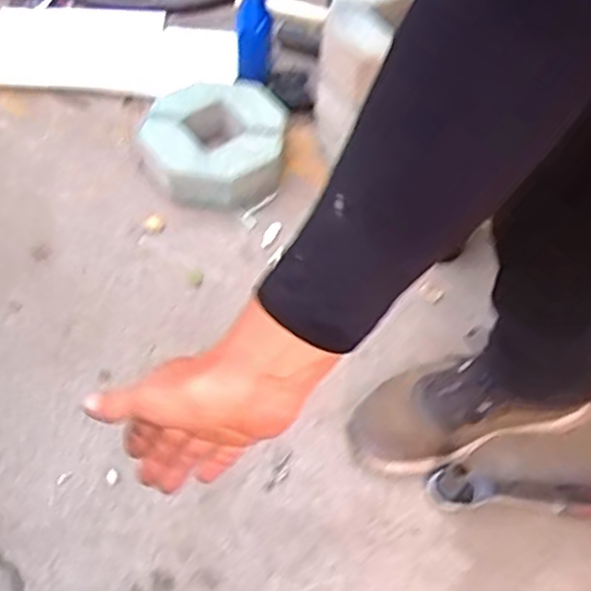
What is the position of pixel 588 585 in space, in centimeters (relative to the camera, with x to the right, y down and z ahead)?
(28.6, 28.4, 71.5)

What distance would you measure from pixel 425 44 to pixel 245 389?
200 mm

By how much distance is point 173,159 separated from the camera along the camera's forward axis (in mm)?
894

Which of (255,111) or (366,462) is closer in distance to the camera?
(366,462)

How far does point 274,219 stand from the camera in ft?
2.991

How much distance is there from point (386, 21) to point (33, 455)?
2.141 ft

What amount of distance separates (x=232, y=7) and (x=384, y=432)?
77.9 centimetres

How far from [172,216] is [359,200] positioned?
0.595 meters

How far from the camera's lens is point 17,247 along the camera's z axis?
0.851 m

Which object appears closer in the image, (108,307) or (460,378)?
(460,378)

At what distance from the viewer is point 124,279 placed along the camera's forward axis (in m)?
0.850

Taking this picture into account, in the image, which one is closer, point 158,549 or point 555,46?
point 555,46

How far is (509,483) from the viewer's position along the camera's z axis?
745 mm

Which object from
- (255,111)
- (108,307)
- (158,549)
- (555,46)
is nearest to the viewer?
(555,46)

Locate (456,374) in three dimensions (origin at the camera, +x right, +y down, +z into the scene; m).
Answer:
(0.168, 0.082, 0.733)

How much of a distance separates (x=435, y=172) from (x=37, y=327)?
2.035 ft

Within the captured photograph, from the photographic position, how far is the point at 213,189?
2.914 ft

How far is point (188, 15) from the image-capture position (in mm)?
1127

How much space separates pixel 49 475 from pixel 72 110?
1.832 feet

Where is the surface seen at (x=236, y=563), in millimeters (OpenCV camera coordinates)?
(-61, 270, 697)

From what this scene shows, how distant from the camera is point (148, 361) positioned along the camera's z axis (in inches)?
31.39

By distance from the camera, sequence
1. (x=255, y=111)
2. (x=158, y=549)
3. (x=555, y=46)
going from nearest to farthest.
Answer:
(x=555, y=46)
(x=158, y=549)
(x=255, y=111)

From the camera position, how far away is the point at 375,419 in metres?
0.742
